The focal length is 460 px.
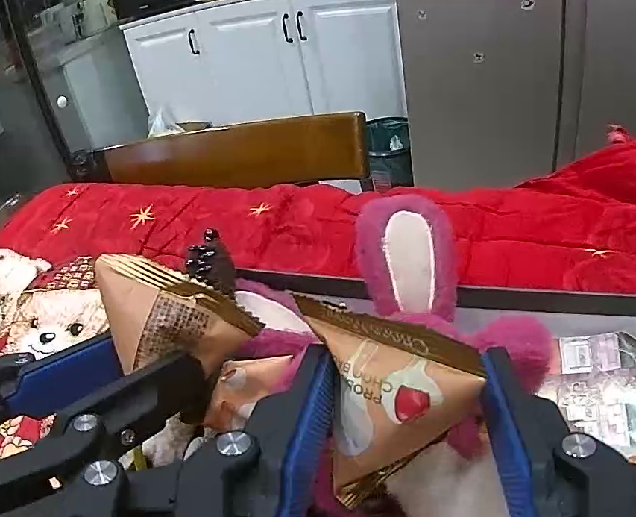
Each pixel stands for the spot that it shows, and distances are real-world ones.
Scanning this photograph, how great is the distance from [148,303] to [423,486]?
0.319ft

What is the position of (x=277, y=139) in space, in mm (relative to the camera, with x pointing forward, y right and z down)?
(512, -48, -134)

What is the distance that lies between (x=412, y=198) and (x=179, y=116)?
1937 mm

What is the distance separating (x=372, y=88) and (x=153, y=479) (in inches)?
63.15

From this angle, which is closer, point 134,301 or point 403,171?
point 134,301

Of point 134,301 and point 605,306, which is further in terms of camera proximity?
point 605,306

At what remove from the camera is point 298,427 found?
8.8cm

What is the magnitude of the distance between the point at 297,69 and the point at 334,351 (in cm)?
163.4

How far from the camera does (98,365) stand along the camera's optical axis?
0.479ft

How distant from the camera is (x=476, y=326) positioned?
22.5 centimetres

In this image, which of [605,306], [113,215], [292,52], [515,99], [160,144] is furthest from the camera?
[292,52]

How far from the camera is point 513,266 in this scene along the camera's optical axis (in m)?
0.28

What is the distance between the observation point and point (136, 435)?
11.3 centimetres

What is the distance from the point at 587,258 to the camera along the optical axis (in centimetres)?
26.3

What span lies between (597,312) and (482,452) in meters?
0.14

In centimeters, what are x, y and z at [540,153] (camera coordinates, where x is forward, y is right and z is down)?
(103.4, 55.3, -26.5)

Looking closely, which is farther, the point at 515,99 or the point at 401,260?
the point at 515,99

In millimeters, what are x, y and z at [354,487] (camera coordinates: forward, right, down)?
(105, 7, 58)

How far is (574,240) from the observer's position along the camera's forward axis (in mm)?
278

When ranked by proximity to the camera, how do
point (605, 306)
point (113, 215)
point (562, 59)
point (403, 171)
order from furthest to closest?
point (403, 171)
point (562, 59)
point (113, 215)
point (605, 306)

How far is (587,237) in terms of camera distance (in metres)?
0.28

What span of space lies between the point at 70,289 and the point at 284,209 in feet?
0.68

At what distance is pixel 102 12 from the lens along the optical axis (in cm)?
181.2
